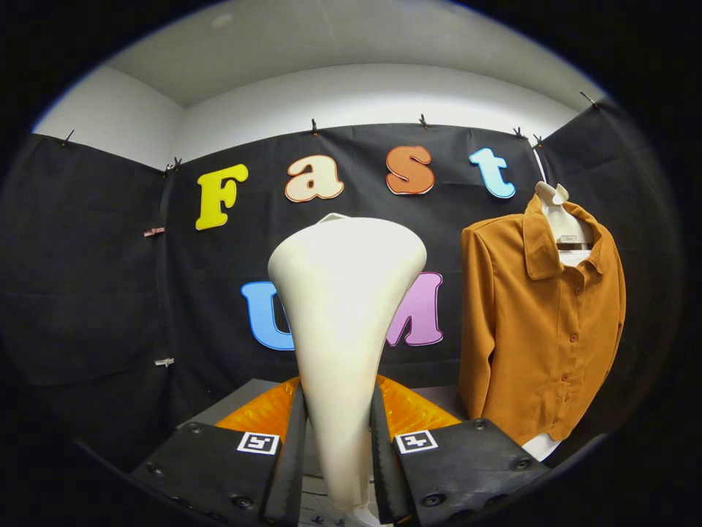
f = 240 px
Input: Estimate how far the point at column 508, row 164 lies from the point at column 392, row 188 in the physical scene.
Output: 25.2 inches
Input: Which one is more distant from the lens: the brown shirt near column 538, row 322 or the garment steamer near column 345, row 329?
Output: The brown shirt
Input: Estimate the distance between the camera and the point at column 243, row 402.
Output: 17.0 inches
Input: In the actual world, the garment steamer near column 345, row 329 is how far from the brown shirt near column 538, row 322?
Output: 14.9 inches
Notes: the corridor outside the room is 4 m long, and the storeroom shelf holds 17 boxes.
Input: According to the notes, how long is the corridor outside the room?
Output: 4 m
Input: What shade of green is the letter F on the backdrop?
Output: It isn't green; it's yellow.
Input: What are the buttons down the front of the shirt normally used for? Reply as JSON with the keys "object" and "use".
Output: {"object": "shirt buttons", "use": "fastening the shirt closed"}
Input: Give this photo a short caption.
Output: Gripper holding a pale object near a hanging shirt
